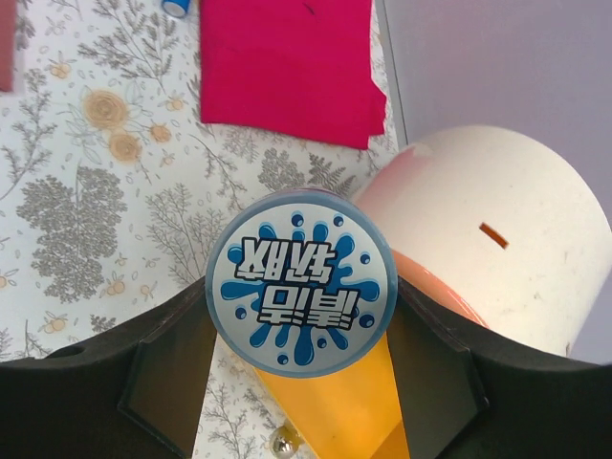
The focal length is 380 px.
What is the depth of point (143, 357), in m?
0.08
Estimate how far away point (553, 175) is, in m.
0.29
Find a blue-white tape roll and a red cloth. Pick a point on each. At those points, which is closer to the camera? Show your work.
Blue-white tape roll: pixel (302, 274), depth ≈ 12.2 cm
Red cloth: pixel (285, 62), depth ≈ 44.8 cm
Compare the depths: 12.2 < 44.8
Answer: blue-white tape roll
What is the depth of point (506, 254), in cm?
25.0
